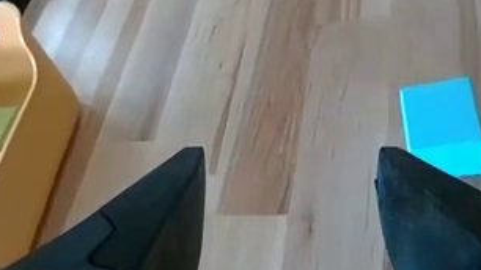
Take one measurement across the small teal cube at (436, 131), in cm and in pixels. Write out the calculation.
True size ≈ 2.9 cm
Edges: (403, 138), (479, 124)
Size in pixels = √((479 - 403)² + (138 - 124)²) = 77 px
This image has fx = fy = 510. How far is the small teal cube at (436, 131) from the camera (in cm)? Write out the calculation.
Depth = focal length · true size / size in pixels = 510 · 2.9 / 77 = 19.2 cm
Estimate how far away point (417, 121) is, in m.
0.204
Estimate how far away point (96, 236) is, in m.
0.066
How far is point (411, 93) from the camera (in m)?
0.213
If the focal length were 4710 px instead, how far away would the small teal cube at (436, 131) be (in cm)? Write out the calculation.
Depth = focal length · true size / size in pixels = 4710 · 2.9 / 77 = 177.4 cm
